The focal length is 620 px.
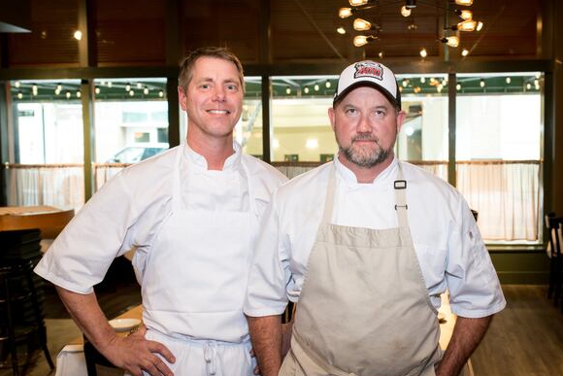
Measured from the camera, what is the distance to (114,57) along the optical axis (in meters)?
8.05

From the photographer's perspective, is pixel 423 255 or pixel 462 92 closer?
pixel 423 255

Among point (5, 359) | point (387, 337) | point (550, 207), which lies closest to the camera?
point (387, 337)

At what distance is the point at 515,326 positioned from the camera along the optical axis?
5.80 metres

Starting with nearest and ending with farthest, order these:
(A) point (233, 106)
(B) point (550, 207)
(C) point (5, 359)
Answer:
(A) point (233, 106), (C) point (5, 359), (B) point (550, 207)

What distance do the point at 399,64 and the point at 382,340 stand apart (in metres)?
6.28

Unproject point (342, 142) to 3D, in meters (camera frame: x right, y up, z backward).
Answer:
(0.18, 0.14, -1.86)

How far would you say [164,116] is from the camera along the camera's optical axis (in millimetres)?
8133

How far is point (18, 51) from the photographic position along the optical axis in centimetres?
818

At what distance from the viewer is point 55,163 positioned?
8.23m

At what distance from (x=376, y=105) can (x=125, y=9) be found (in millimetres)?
6955

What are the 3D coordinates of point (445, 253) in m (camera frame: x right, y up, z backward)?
(0.47, -0.19, -1.78)

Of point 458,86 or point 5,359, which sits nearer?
point 5,359

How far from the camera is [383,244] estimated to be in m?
1.74

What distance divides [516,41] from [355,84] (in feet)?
22.0

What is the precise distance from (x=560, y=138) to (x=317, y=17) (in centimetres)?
337

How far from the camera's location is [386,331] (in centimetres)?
172

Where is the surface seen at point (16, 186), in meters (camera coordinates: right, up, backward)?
(-3.54, 0.03, -8.29)

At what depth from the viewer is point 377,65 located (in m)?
1.90

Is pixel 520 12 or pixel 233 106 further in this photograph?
pixel 520 12

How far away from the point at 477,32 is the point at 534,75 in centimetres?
89

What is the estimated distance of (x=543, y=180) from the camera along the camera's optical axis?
25.4 feet

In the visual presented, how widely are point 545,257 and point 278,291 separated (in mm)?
6752
